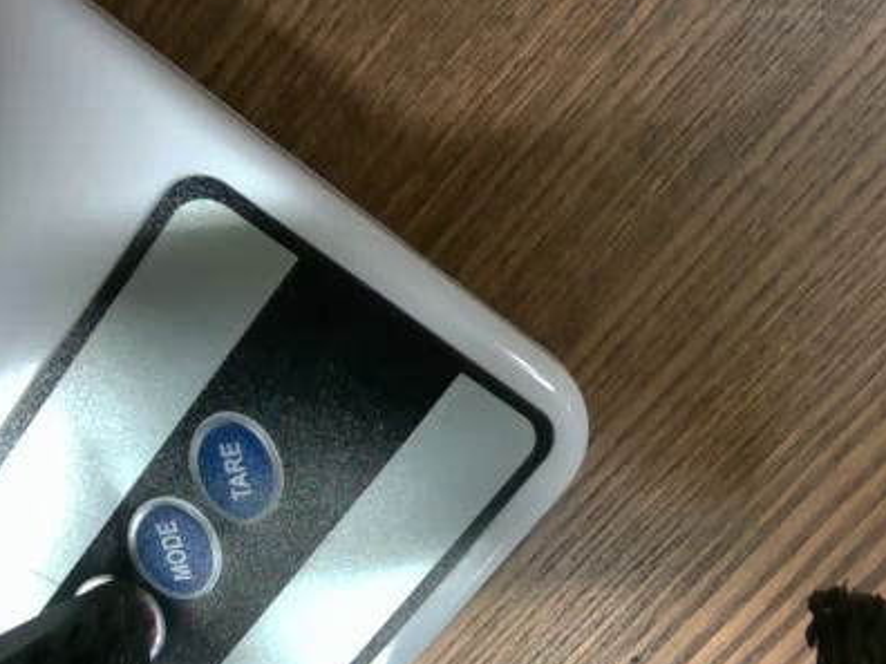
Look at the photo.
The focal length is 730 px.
Q1. How far to the side of the end effector does the scale at (144,378) lie?
A1. Left by 4.1cm

Q2. In the gripper's frame, what's the up/down move from the current aim to the scale at (144,378)?
A2. Up by 3.4cm

Q3. What's the remaining forward stroke to the scale at (144,378)?
A3. 0.5cm

